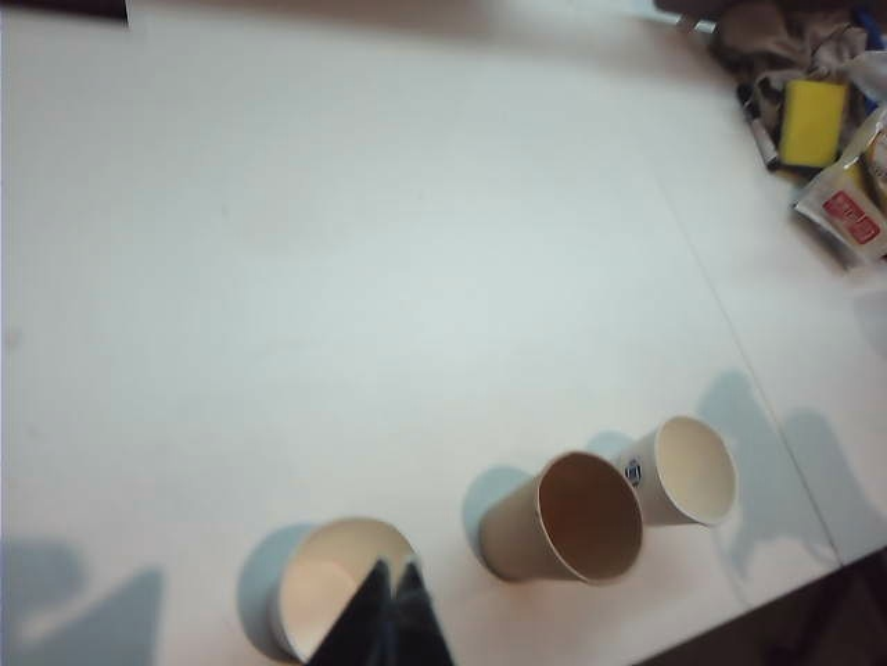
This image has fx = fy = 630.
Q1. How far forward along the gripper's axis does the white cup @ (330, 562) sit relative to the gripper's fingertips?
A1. Approximately 0.200 m.

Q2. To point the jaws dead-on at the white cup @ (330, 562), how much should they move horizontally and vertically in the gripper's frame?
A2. Left: 0.068 m / down: 0.224 m.

